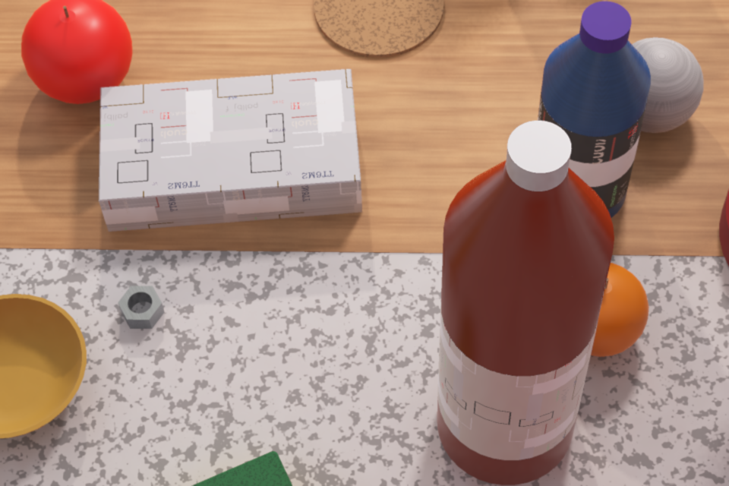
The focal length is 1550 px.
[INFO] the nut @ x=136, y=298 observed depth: 104.6 centimetres
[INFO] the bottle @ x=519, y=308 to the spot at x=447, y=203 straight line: 31.3 centimetres
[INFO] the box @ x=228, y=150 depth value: 106.4 centimetres
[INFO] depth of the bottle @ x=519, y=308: 77.9 centimetres
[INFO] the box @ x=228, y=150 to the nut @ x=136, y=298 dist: 11.9 centimetres
